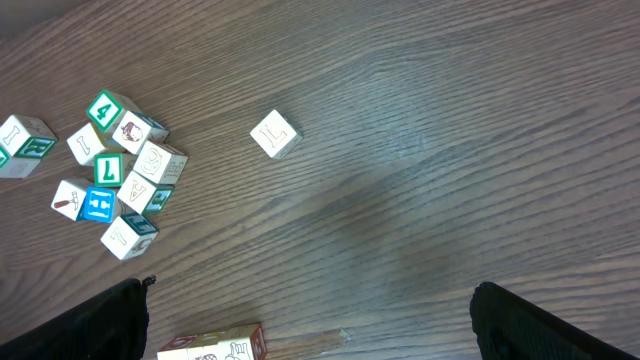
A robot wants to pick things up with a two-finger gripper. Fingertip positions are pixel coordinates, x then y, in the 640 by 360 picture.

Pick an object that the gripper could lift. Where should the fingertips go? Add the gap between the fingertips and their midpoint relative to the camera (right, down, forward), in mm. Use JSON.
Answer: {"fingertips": [[261, 156], [301, 116]], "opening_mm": 52, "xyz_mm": [-32, -38, 295]}

